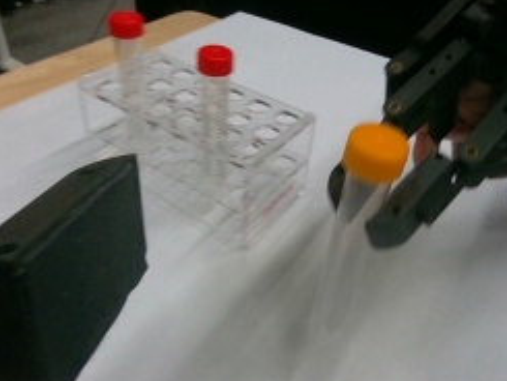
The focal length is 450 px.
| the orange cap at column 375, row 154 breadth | 2.0 centimetres |
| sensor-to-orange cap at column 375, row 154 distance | 14.7 centimetres |
